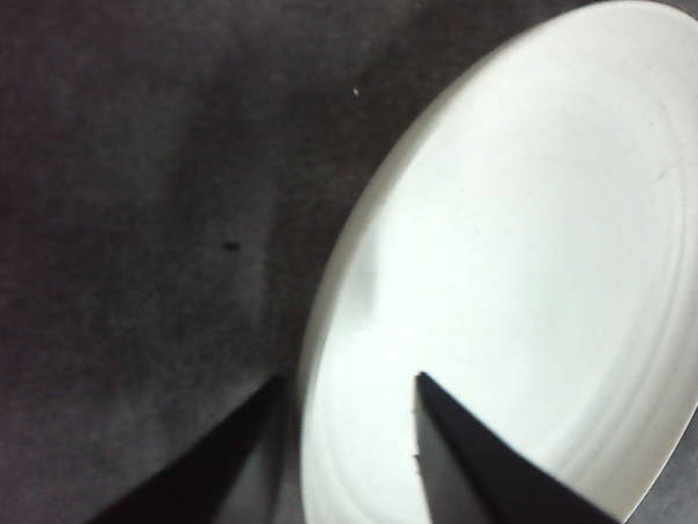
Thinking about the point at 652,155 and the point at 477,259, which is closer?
the point at 477,259

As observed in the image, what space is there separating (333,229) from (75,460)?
3.10 inches

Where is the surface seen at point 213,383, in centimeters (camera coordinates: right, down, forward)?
(-3.3, 3.0, 13.0)

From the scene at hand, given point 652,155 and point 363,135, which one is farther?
point 652,155

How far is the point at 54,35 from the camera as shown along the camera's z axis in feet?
0.310

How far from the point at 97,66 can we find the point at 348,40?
0.056m

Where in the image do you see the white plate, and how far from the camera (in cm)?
(528, 274), 17.4 cm

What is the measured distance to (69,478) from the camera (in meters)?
0.117

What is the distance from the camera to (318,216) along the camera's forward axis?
13.3 centimetres

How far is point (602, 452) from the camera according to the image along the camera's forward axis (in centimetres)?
22.3

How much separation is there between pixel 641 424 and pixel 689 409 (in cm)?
2.0

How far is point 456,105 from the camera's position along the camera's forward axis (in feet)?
0.422

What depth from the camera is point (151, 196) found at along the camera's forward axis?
111mm

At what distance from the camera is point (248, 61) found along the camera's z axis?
11.4 centimetres

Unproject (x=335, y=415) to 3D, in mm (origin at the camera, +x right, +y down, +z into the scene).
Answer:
(-4, 40, 140)

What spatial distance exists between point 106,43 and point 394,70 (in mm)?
67

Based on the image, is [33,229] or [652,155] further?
[652,155]

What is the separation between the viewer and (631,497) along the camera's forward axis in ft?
0.721
